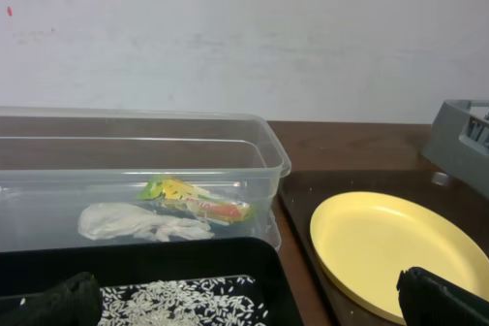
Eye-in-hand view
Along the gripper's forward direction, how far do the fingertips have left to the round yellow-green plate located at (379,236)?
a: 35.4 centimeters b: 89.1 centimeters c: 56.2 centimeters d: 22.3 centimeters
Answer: d
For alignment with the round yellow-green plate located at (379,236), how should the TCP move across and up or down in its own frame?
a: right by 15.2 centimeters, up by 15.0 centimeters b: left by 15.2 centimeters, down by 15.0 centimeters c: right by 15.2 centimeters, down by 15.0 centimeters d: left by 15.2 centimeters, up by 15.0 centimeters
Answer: c
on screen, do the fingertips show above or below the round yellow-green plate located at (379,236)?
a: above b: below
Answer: b
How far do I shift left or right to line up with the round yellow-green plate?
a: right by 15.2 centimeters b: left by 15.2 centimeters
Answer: a
